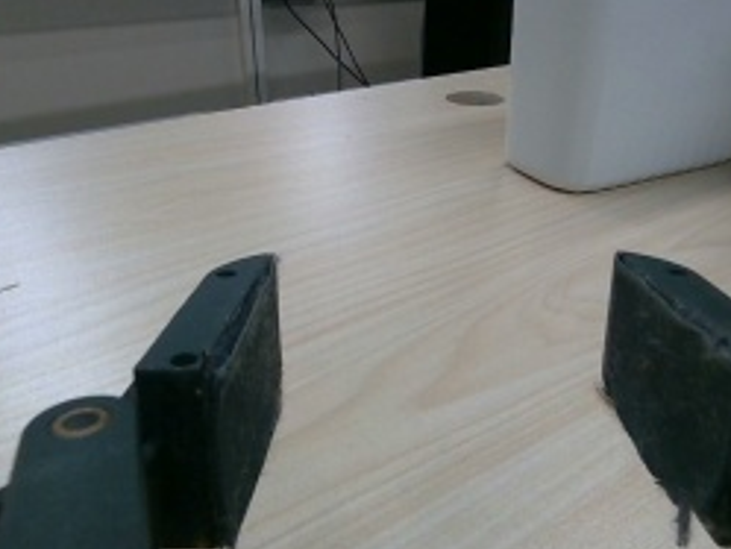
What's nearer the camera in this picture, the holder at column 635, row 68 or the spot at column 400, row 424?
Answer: Closer: the spot at column 400, row 424
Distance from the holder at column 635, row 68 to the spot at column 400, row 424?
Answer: It's about 0.225 meters.
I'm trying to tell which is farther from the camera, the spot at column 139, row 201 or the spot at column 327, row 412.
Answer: The spot at column 139, row 201 is farther.
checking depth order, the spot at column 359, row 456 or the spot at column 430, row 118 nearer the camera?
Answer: The spot at column 359, row 456 is closest.
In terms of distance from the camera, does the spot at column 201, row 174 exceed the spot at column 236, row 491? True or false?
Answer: true
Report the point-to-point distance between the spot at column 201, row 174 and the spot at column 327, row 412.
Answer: Roughly 0.216 meters.
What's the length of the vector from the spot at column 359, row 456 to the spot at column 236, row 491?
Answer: Just about 0.105 meters.
